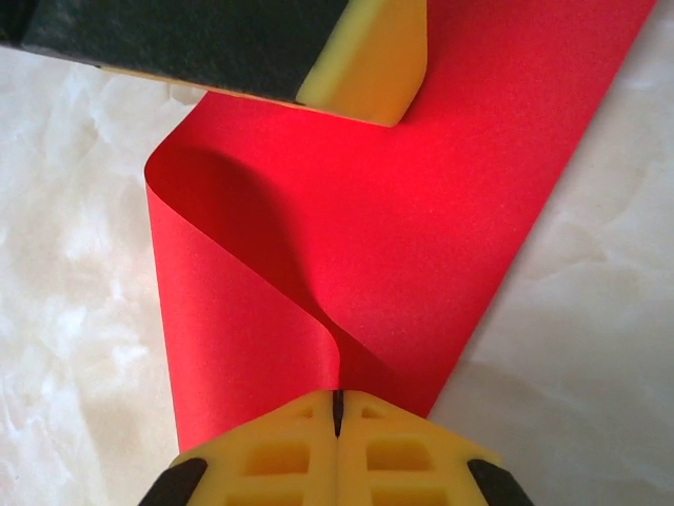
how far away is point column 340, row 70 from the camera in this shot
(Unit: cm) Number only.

6.6

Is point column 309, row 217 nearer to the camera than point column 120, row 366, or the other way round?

point column 309, row 217

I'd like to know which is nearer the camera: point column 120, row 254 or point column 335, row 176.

point column 335, row 176

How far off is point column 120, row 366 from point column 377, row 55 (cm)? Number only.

11.7

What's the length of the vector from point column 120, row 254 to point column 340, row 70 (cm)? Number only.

10.3

